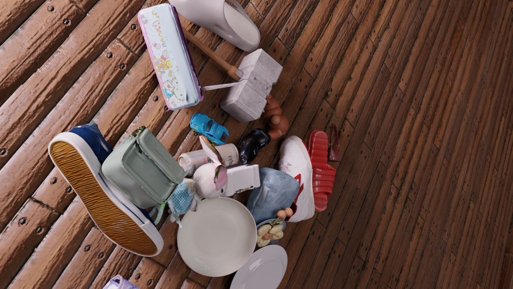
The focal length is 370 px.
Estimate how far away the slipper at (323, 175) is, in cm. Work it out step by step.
Opposite edges: (314, 130), (323, 210)
Real size across the view ≈ 24.4 cm
Size in the image = √((323 - 314)² + (210 - 130)²) = 81 px
Distance = focal length × real size / size in the image = 370 × 24.4 / 81 = 111.5 cm
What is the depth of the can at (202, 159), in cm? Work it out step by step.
Opposite edges: (180, 166), (237, 150)
Real size across the view ≈ 13.6 cm
Size in the image = √((237 - 180)² + (166 - 150)²) = 59 px
Distance = focal length × real size / size in the image = 370 × 13.6 / 59 = 85.3 cm
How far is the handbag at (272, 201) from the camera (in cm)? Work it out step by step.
Opposite edges: (280, 171), (257, 229)
Real size across the view ≈ 15.4 cm
Size in the image = √((280 - 257)² + (229 - 171)²) = 62 px
Distance = focal length × real size / size in the image = 370 × 15.4 / 62 = 91.9 cm
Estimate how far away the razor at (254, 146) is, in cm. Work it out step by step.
Opposite edges: (266, 132), (239, 162)
Real size across the view ≈ 9.8 cm
Size in the image = √((266 - 239)² + (162 - 132)²) = 40 px
Distance = focal length × real size / size in the image = 370 × 9.8 / 40 = 90.7 cm
